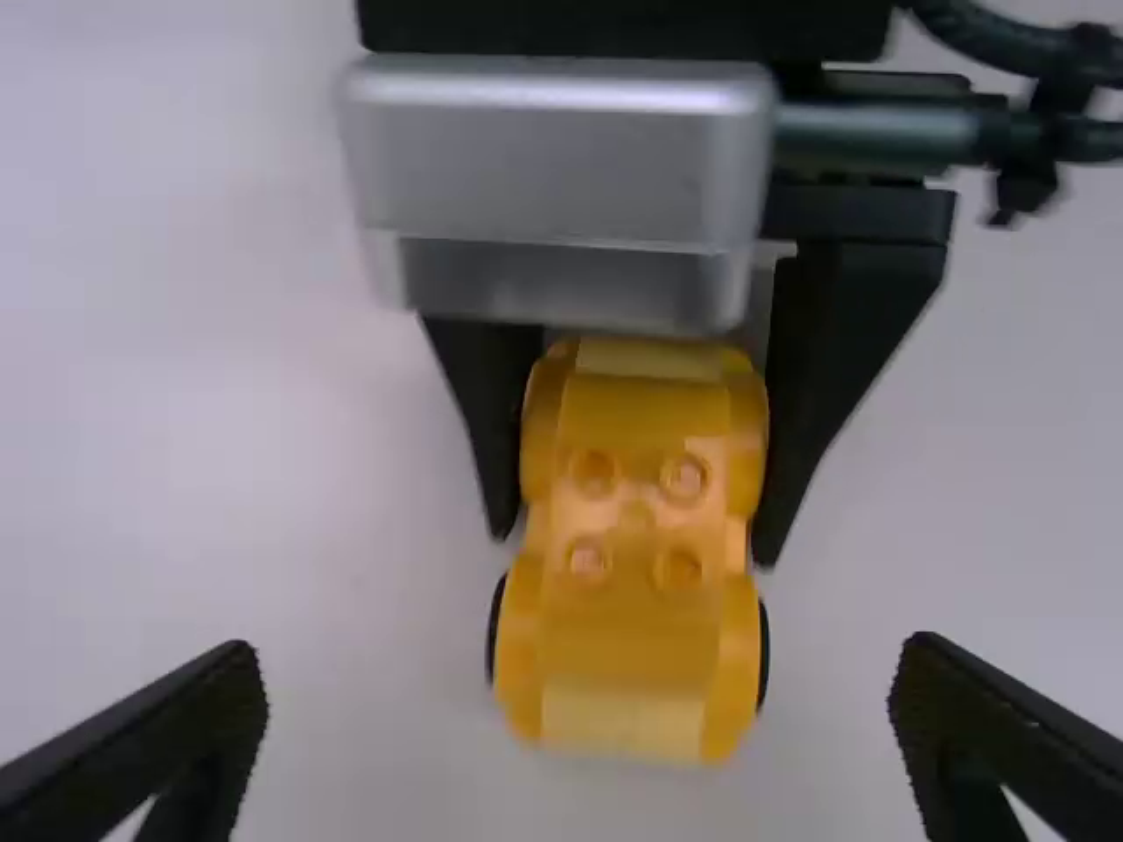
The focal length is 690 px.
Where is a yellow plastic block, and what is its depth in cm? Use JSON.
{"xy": [629, 613], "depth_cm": 13.2}
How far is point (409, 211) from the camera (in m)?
0.09
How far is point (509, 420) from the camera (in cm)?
15.2
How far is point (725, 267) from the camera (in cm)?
8.6
